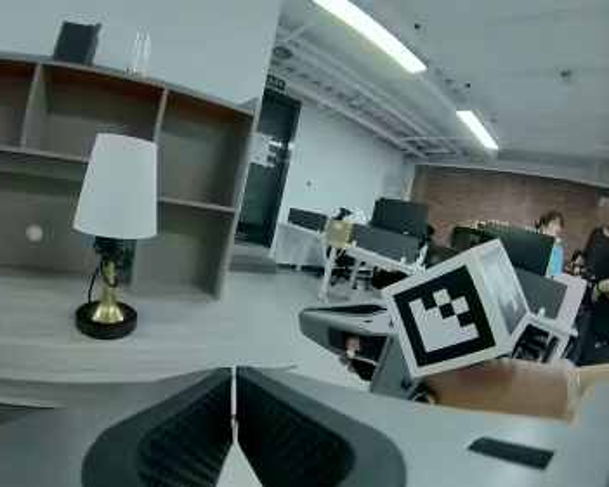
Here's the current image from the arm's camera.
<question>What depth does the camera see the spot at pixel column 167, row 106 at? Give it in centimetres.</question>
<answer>61.4 cm</answer>
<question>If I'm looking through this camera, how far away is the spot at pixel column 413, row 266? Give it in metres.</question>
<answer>2.426 m</answer>
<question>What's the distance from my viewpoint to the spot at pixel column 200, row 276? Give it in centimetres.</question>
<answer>80.1 cm</answer>
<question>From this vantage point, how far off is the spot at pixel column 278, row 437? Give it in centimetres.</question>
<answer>7.9 cm</answer>
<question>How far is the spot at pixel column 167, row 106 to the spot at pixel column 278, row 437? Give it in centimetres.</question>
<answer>79.2 cm</answer>
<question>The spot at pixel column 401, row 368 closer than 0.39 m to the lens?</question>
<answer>Yep</answer>
